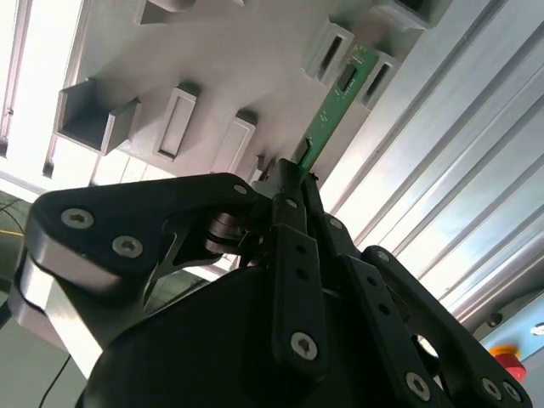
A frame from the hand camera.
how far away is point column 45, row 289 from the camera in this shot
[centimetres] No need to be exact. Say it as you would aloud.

Seven centimetres

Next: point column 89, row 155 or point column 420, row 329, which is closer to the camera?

Point column 420, row 329

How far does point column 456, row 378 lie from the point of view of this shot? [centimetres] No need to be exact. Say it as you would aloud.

Nine centimetres

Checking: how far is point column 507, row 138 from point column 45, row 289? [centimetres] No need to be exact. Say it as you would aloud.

Thirty-one centimetres

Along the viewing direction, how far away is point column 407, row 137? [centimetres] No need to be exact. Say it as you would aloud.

Twenty-seven centimetres

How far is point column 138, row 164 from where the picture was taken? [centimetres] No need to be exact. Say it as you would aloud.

Twenty-nine centimetres

